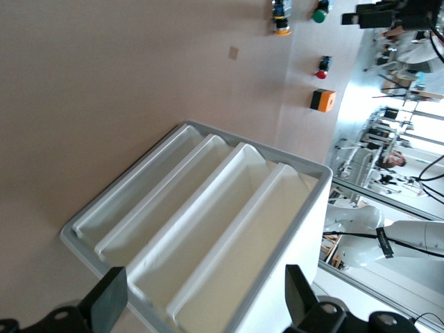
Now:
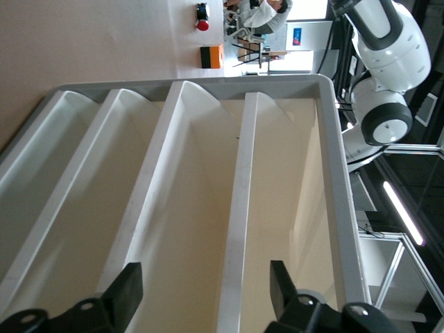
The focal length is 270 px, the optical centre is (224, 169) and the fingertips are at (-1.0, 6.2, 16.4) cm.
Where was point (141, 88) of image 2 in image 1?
[226, 137]
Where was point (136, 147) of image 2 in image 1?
[212, 167]
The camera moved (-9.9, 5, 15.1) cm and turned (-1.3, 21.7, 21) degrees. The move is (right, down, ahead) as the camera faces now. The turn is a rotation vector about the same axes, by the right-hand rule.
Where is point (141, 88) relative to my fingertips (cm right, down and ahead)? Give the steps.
Match in image 1: (226, 137)
Lens distortion: small
Corrected for the turn = (226, 137) rotated by (1.3, -21.7, -21) degrees = (107, 149)
Disparity in y = 149 − 88 = 61 px
Pixels from centre = 149 − 169 = -20 px
Depth = (focal length × move down − pixels from centre × move ahead) / disparity = (270 × 5 − (-20) × 15.1) / 61 = (1350 − (-302)) / 61 = 1652 / 61 = 27.1 cm
Right of the camera = (x − centre x) × depth / focal length = (141 − 224) × 27.1 / 270 = -8.3 cm
Down from the camera = (y − centre y) × depth / focal length = (88 − 169) × 27.1 / 270 = -8.1 cm
From the fingertips = (right, down, depth) − fingertips = (-8.3, -8.1, 27.1) − (-1.0, 6.2, 16.4) = (-7.3, -14.3, 10.7) cm
Between the fingers? no
